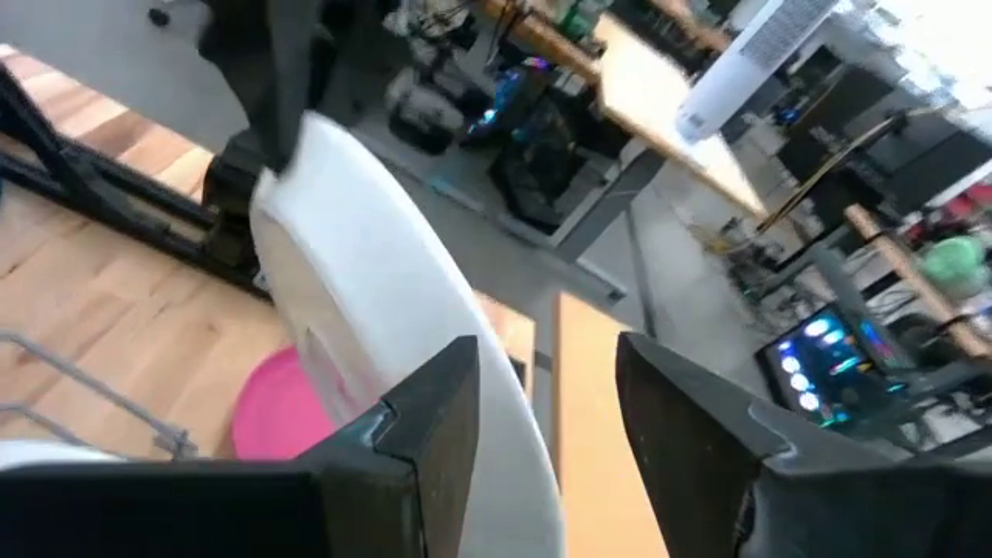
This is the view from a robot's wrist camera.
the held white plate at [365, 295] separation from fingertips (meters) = 0.07
